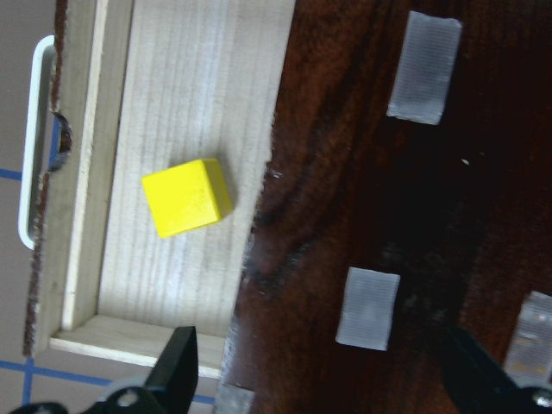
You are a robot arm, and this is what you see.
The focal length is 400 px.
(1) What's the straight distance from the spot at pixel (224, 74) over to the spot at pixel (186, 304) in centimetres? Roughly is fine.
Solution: Around 19 cm, point to point.
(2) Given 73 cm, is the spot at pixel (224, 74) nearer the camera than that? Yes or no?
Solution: Yes
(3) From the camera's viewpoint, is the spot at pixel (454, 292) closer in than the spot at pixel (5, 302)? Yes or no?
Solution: Yes
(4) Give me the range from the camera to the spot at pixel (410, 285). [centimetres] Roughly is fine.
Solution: About 27 cm.
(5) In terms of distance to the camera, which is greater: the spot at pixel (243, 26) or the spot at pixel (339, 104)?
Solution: The spot at pixel (243, 26), it's more distant.
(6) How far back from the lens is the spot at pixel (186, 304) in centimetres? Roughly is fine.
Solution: Close to 34 cm.
